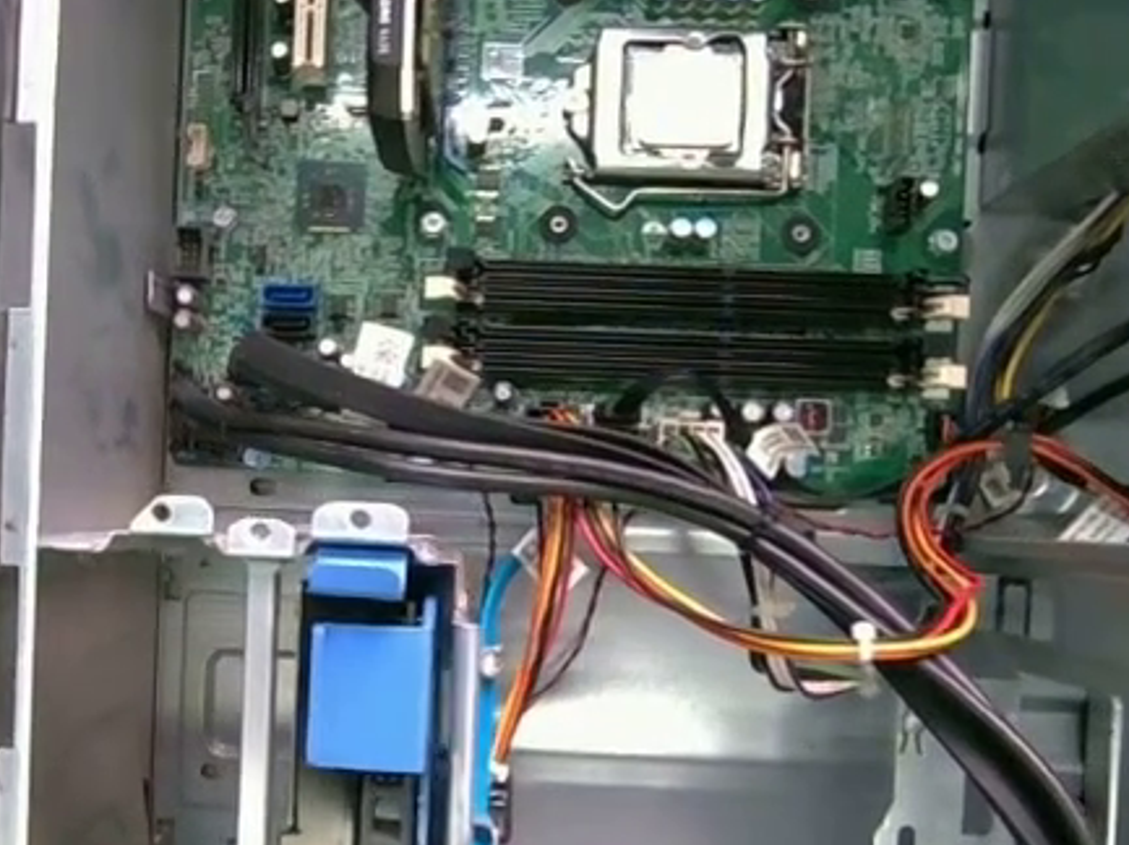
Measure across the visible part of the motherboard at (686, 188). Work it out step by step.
Real size ≈ 24.4 cm
Edge pixels: (179, 172), (964, 198)
Apparent size = √((964 - 179)² + (198 - 172)²) = 785 px
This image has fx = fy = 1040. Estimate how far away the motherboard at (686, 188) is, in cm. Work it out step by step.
Distance = focal length · real size / apparent size = 1040 · 24.4 / 785 = 32.3 cm
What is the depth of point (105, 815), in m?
0.29
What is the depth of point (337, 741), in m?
0.18
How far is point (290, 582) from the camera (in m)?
0.19
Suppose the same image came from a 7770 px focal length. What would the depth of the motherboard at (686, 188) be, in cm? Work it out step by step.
Distance = focal length · real size / apparent size = 7770 · 24.4 / 785 = 241.5 cm
